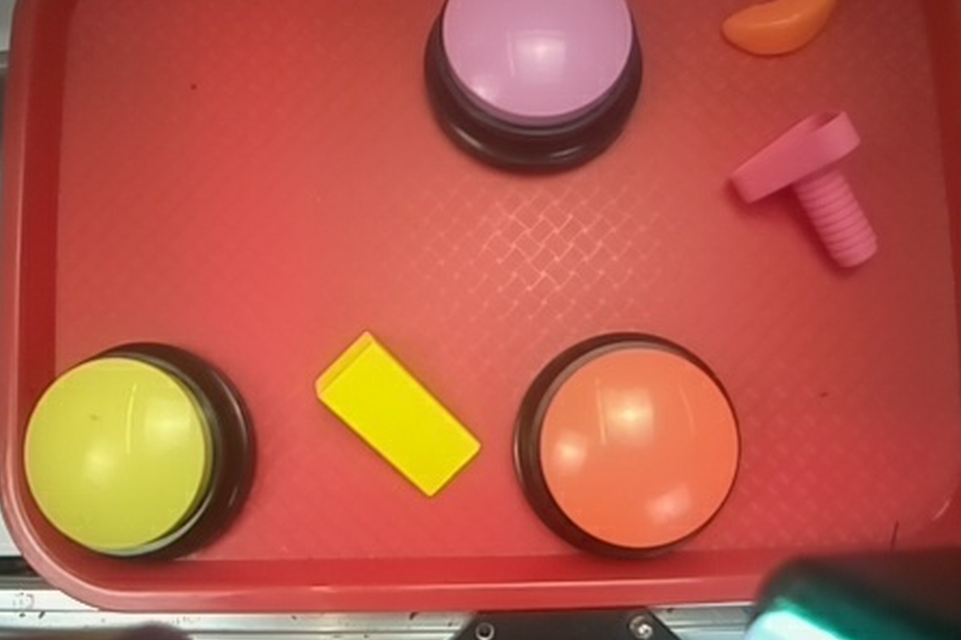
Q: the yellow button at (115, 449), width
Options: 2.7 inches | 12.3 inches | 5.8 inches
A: 2.7 inches
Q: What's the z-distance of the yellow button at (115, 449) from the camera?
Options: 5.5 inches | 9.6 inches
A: 9.6 inches
